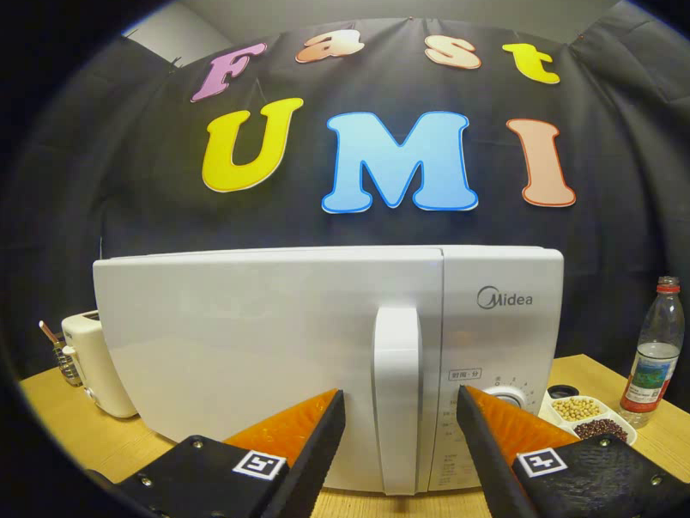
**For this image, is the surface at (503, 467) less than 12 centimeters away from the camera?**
yes

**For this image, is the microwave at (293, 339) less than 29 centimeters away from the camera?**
yes

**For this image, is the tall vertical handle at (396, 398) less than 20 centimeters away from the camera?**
yes

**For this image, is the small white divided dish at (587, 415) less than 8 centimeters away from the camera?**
no

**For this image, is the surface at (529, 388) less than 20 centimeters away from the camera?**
yes

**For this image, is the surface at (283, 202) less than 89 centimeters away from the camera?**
yes

